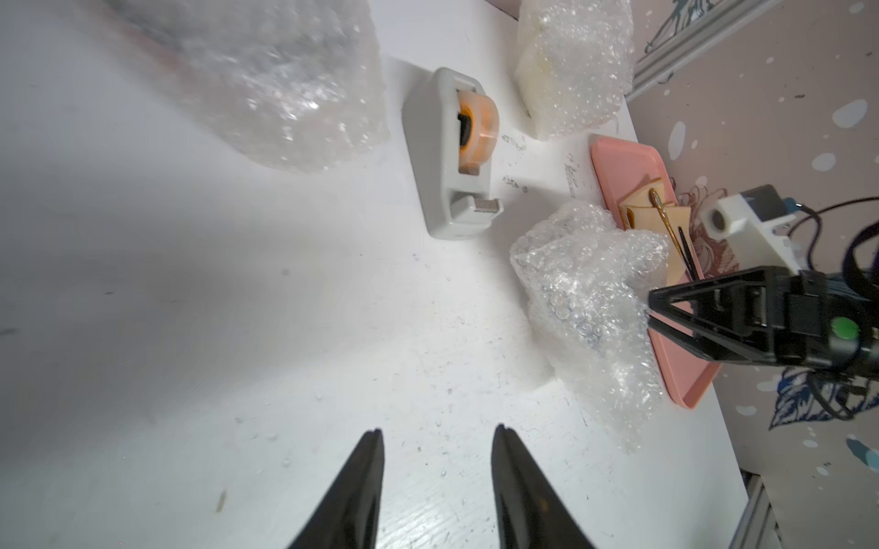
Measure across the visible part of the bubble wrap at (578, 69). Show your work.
Actual size ~ 13.2 cm
Edges: (514, 69), (633, 69)
Apparent size = 633 - 514 = 119 px
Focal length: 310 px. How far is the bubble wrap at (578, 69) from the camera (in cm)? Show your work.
Depth = focal length * actual size / apparent size = 310 * 13.2 / 119 = 34.4 cm
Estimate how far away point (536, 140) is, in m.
0.377
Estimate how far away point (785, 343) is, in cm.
22.5
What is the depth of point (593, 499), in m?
0.281
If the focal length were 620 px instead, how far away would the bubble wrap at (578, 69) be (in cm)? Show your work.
Depth = focal length * actual size / apparent size = 620 * 13.2 / 119 = 68.8 cm
